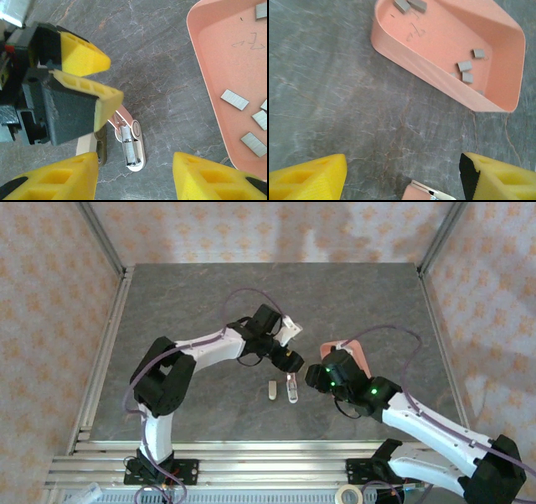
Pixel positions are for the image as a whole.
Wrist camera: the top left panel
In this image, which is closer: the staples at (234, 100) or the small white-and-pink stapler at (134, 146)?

the staples

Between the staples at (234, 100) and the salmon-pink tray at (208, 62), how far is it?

5 cm

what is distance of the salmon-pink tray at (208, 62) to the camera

20 cm

